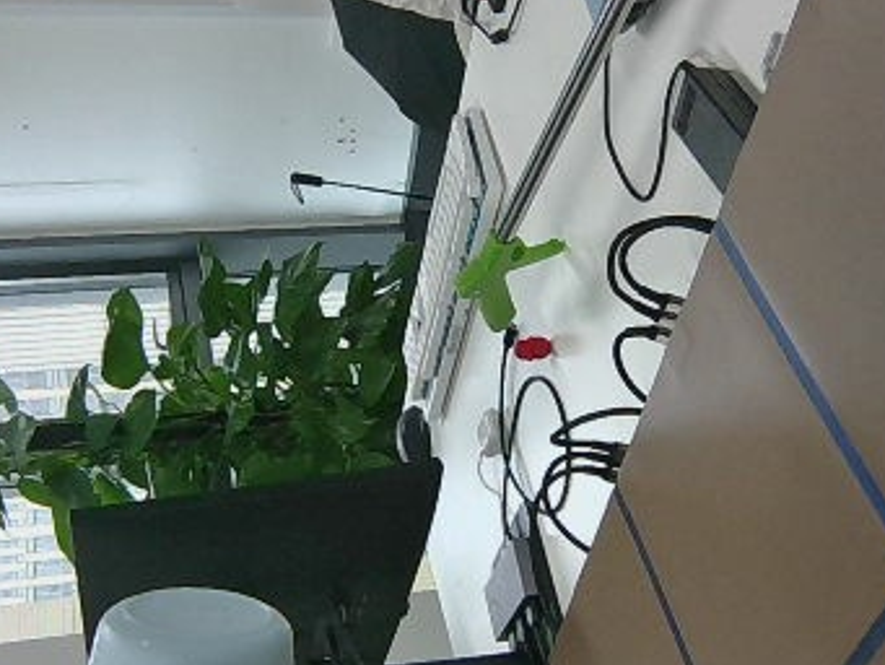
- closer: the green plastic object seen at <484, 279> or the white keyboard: green plastic object
